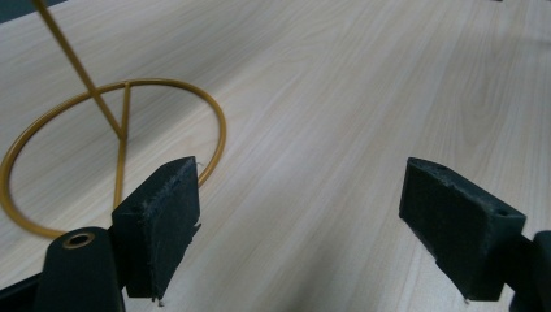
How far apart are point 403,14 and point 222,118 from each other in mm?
293

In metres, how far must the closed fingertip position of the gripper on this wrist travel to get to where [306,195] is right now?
0.082

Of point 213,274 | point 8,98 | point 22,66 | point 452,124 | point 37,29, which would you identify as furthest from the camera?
point 37,29

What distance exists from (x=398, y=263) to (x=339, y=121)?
0.120 metres

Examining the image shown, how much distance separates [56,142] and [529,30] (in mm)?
516

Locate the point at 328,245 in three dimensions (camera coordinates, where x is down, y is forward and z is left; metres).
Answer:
(0.053, 0.170, -0.032)

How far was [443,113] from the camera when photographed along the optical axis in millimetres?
244

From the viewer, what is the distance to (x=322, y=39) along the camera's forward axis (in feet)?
1.073

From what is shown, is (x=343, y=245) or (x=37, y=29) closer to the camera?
(x=343, y=245)

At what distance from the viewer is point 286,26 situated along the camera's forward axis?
0.347 metres

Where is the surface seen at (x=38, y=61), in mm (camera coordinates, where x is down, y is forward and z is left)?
(-101, 299, 254)

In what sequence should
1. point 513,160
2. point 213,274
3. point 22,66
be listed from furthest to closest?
1. point 22,66
2. point 513,160
3. point 213,274

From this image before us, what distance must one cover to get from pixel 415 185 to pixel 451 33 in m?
0.344

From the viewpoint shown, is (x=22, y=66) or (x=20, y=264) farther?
(x=22, y=66)

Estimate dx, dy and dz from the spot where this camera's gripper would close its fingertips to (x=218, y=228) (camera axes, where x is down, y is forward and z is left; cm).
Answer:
(3.8, 6.4, 4.5)

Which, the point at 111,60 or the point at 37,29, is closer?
the point at 111,60

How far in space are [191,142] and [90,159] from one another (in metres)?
0.077

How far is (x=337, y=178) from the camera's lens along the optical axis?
0.659 ft

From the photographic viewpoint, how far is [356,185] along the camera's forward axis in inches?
7.75

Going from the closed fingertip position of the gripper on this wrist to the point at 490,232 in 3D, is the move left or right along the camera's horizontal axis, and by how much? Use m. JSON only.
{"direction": "right", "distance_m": 0.037}

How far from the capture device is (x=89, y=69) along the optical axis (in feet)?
0.951

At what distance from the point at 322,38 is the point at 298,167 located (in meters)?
0.193

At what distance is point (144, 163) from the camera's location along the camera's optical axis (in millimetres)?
212

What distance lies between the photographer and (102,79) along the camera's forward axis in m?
0.278

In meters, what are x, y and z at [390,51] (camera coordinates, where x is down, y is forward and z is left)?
(-0.116, 0.310, -0.127)

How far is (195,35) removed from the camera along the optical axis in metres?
0.334

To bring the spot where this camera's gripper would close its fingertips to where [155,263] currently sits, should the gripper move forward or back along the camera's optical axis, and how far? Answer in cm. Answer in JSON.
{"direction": "back", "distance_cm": 4.6}
